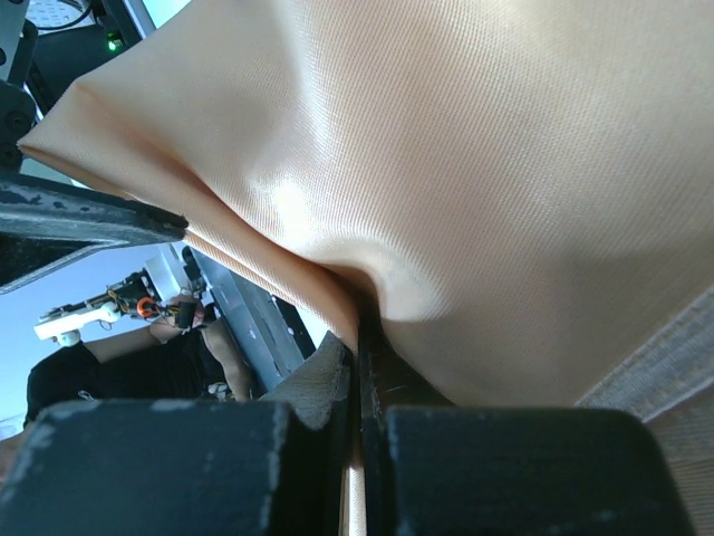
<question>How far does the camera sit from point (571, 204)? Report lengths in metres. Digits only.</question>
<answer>0.071</answer>
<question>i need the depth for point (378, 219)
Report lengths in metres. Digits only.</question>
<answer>0.096</answer>
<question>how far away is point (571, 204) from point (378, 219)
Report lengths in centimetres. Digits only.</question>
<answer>3.9</answer>
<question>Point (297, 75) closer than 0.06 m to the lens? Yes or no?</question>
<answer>no</answer>
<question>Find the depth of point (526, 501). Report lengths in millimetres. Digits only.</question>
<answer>29</answer>
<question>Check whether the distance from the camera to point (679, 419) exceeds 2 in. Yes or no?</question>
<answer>yes</answer>
